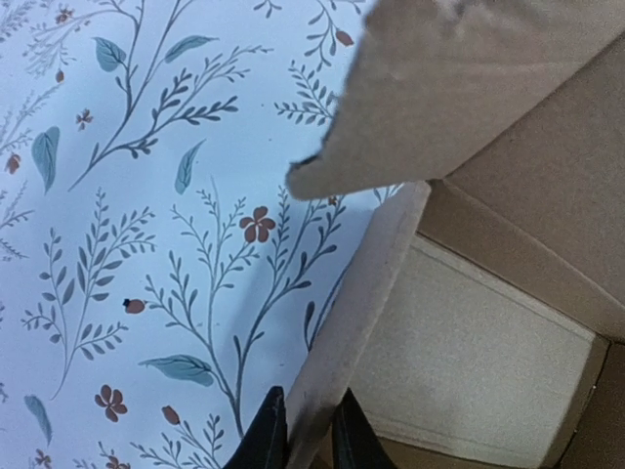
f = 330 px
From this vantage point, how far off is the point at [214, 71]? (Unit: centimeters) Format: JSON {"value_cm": 13.9}
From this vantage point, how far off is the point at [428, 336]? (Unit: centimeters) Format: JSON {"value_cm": 13.2}
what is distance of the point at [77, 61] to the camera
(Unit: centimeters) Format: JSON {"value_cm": 13.3}
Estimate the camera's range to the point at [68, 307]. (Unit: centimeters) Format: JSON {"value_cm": 12.0}
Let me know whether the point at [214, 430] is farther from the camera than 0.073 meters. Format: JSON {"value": true}
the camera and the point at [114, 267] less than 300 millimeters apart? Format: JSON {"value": true}
